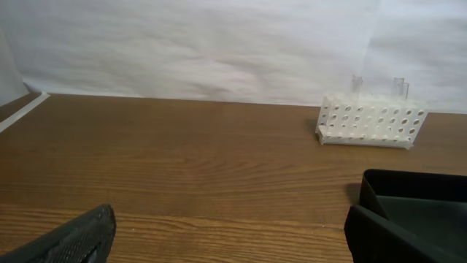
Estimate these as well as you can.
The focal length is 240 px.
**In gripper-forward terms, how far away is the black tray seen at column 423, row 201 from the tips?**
0.206 metres

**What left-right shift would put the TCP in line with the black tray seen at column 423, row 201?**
0.270 metres right

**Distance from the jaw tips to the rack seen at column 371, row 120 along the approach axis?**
0.352 metres

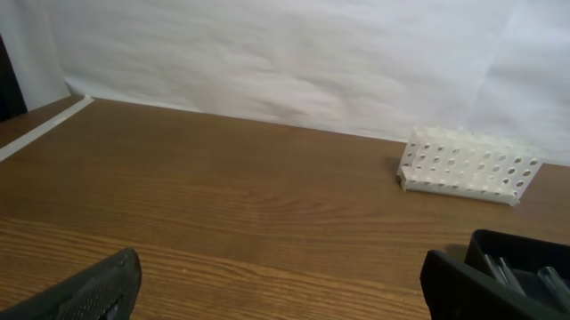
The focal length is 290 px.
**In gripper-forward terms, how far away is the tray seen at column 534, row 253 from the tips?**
0.188 metres

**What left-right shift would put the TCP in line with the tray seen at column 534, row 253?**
0.276 metres right

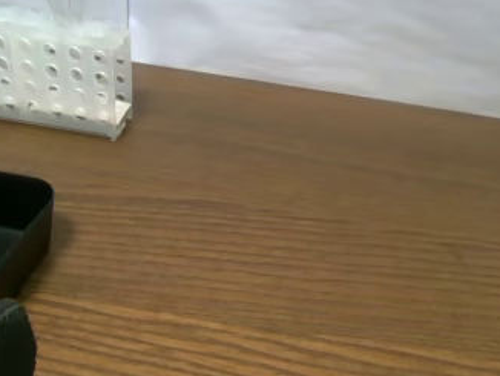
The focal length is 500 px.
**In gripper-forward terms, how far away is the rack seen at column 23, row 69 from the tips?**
0.359 metres

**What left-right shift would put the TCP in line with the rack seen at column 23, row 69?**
0.229 metres left

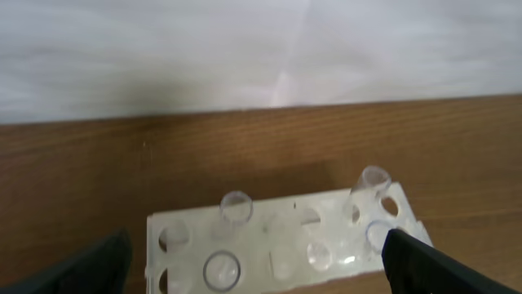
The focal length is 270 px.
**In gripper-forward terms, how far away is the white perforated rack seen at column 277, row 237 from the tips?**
0.055 metres

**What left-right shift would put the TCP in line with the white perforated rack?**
0.010 metres right

